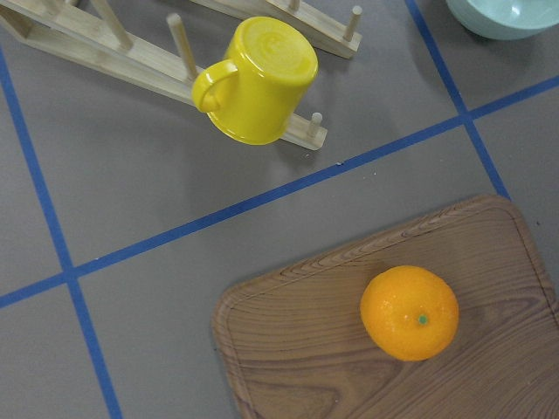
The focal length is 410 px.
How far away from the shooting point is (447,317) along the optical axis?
0.999 ft

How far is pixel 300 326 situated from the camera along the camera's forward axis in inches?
13.82

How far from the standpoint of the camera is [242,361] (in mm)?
345

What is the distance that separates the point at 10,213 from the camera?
369mm

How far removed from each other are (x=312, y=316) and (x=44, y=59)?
1.157 feet

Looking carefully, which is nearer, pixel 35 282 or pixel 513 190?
pixel 35 282

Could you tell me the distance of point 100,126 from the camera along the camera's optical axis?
385 mm

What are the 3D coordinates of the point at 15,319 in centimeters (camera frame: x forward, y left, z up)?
(35.7, 23.3, -9.5)

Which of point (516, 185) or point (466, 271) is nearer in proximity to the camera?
point (466, 271)

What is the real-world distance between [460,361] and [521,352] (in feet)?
0.192

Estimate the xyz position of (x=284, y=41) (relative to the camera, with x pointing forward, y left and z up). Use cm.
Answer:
(29.3, -0.3, 12.3)

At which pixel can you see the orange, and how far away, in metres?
[410,312], 0.305 metres

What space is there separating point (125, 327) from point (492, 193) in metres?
0.365

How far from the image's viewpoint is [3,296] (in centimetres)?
35.9

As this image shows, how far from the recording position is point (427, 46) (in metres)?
0.412

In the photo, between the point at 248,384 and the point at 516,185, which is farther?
the point at 516,185

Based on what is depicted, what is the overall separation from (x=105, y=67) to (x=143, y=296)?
0.216 metres

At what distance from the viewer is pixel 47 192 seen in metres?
0.373
